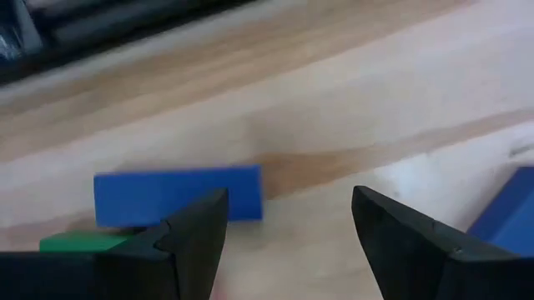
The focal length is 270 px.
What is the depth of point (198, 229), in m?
0.071
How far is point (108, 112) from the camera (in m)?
0.144
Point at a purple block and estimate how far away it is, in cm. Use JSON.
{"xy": [174, 196], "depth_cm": 12.7}
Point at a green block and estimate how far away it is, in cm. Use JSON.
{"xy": [83, 242], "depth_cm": 12.8}
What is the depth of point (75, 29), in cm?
12.9
